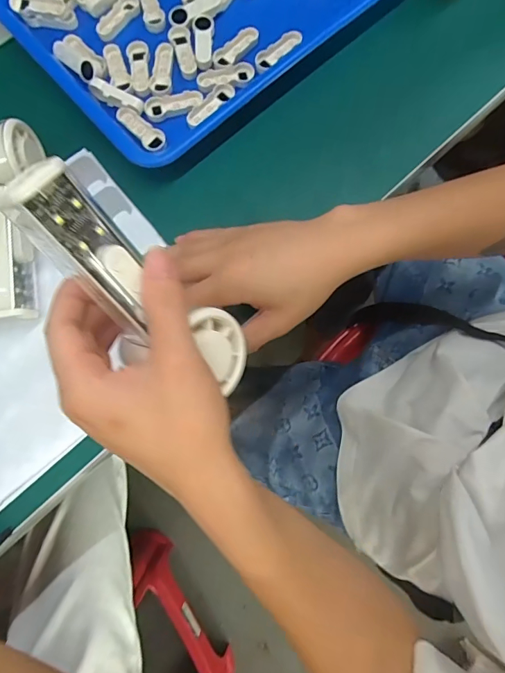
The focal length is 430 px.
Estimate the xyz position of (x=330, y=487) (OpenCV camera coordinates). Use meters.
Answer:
(0.090, 0.171, 0.502)

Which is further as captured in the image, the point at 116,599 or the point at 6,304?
the point at 116,599

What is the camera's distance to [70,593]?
0.507 m

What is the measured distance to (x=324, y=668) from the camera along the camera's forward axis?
24.8cm

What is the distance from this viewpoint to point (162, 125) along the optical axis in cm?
36.3

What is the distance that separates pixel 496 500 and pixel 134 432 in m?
0.302

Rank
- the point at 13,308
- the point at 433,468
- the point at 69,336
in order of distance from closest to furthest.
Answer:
1. the point at 69,336
2. the point at 13,308
3. the point at 433,468

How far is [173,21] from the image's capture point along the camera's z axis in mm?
373

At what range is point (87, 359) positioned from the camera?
21.3 centimetres

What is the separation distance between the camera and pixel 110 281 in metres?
0.210

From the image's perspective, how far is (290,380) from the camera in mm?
610

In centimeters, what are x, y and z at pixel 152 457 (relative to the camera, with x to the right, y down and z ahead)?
(-4.9, 5.8, 21.3)

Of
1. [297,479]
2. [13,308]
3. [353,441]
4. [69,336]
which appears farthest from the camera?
[297,479]

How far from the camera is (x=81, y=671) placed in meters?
0.469

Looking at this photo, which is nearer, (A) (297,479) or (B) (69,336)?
(B) (69,336)

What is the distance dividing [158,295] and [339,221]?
0.155 m

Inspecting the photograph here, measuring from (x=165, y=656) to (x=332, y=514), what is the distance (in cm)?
66.7

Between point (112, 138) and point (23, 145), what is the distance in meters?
0.066

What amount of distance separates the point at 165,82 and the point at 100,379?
297mm

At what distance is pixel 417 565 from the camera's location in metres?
0.423

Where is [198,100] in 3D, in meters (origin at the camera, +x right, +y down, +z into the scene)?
(-0.047, -0.207, 0.363)

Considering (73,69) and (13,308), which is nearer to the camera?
(13,308)

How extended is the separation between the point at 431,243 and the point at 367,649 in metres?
0.260
